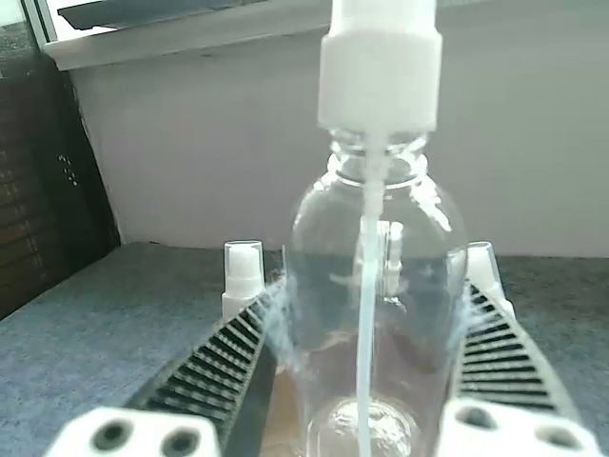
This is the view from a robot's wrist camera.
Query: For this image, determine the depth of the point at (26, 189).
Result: approx. 50.6 centimetres
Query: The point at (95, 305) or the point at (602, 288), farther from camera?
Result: the point at (95, 305)
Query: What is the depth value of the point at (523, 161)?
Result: approx. 40.1 centimetres
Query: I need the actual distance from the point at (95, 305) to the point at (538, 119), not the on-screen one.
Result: approx. 47.9 centimetres
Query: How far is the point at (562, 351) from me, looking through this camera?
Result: approx. 30.4 centimetres
